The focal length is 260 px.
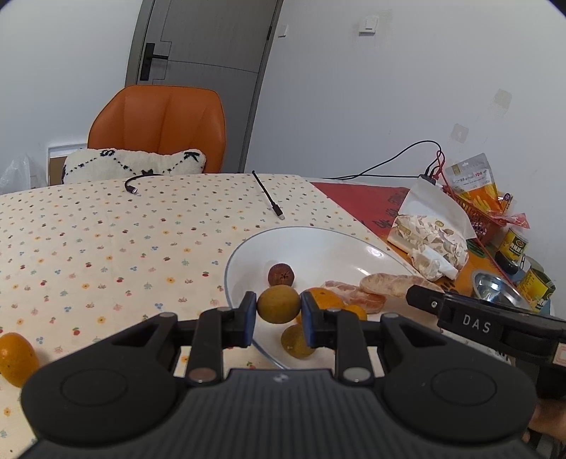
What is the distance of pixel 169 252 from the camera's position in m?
0.273

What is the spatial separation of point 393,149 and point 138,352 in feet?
3.310

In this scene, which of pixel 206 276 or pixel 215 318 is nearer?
pixel 215 318

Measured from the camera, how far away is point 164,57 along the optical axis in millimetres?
1158

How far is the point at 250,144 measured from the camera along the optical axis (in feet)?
5.785

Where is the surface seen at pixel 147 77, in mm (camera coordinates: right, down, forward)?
(-772, -925, 1181)

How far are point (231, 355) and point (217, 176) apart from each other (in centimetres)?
38.0

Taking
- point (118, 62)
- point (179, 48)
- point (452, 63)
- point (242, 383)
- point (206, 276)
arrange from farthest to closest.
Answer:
point (179, 48) > point (118, 62) > point (452, 63) > point (206, 276) > point (242, 383)

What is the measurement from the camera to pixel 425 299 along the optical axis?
173mm

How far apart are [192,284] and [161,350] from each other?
178 mm

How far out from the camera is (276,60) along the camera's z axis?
1.406 meters

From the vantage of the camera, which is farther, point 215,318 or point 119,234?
point 119,234

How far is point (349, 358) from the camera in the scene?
6.8 centimetres

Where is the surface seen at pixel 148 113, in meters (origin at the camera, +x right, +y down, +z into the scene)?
(-0.439, -0.407, 0.729)

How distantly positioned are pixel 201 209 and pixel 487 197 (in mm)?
721

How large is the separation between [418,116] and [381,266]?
2.478ft

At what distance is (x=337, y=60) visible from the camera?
1020 mm

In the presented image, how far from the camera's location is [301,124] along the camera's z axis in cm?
130.5

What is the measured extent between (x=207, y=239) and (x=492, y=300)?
40.9 cm

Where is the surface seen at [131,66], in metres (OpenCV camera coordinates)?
(-0.849, -0.964, 1.087)

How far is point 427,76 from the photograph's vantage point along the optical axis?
27.24 inches

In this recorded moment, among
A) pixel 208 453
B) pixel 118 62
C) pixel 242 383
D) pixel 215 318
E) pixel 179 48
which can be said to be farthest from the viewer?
pixel 179 48

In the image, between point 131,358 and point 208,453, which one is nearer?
point 208,453
